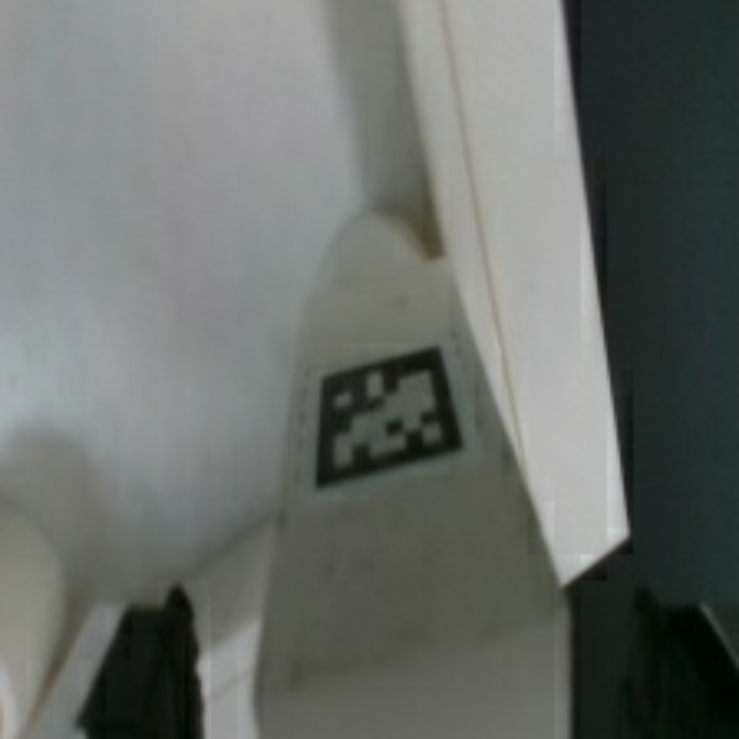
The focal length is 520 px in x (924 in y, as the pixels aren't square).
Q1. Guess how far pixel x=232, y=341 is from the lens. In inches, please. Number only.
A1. 5.3

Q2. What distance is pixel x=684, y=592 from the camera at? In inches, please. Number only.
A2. 6.6

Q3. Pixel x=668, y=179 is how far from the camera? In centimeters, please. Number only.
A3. 13.7

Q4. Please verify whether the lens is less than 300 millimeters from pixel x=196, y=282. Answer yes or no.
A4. yes

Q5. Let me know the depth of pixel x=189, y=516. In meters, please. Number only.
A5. 0.145

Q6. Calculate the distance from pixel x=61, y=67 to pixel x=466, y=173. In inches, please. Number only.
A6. 3.7

